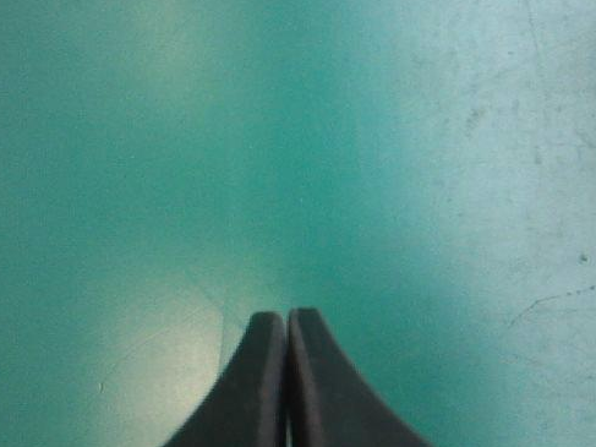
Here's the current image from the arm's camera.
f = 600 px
camera-to-pixel (366, 311) distance - 0.288 metres.
depth of pixel (475, 325) - 0.278 metres.
lens-to-pixel (131, 163) distance - 0.306 metres.
camera-to-pixel (12, 229) distance - 0.310 metres.
